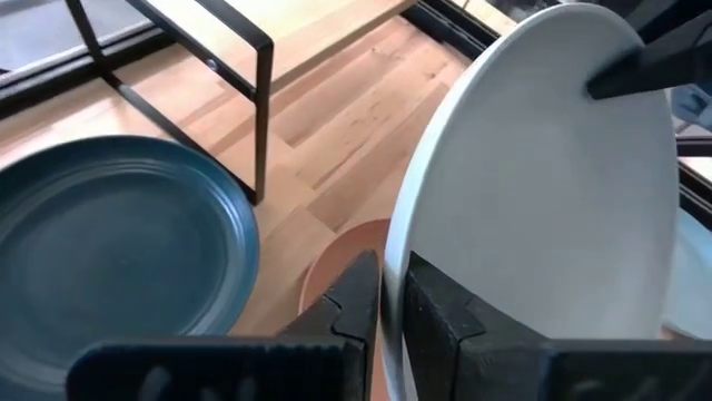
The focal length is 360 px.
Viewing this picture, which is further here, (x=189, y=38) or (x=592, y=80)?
(x=189, y=38)

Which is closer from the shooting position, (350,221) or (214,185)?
(214,185)

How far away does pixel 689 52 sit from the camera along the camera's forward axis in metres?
0.139

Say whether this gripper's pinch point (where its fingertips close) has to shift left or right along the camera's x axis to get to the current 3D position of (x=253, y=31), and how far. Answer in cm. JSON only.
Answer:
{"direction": "left", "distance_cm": 6.2}

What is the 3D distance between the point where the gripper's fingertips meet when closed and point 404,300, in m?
0.020

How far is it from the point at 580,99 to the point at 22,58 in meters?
0.439

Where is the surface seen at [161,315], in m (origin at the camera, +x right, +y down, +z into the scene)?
(-0.141, 0.081, 0.257)

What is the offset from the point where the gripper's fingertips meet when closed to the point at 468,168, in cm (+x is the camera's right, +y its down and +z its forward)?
(3.0, -3.2, 2.1)

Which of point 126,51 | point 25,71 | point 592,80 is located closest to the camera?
point 592,80

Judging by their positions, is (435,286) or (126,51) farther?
(126,51)

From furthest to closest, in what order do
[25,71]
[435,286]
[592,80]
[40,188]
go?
[25,71] > [40,188] > [592,80] > [435,286]

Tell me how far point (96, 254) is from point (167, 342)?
0.292 metres

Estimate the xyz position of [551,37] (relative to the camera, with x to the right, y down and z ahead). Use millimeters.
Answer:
(69, -59, 127)

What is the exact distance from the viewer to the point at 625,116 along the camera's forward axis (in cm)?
17.6

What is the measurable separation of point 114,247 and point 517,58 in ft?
0.965

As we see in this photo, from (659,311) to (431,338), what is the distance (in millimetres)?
191

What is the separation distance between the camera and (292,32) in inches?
9.35

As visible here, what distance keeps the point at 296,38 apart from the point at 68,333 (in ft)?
0.810

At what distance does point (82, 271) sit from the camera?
258mm

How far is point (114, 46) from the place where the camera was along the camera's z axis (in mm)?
347

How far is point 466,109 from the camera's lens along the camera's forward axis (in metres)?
0.119

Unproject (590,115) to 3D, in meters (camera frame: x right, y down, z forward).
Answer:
(0.110, -0.042, 0.169)

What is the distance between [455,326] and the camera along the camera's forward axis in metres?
0.062

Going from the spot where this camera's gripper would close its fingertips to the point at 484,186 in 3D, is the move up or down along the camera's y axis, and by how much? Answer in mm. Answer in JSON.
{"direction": "up", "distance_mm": 26}

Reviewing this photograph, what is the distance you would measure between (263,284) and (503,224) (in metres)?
0.212

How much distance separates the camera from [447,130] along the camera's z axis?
0.092 metres

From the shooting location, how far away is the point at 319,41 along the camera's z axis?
242 mm
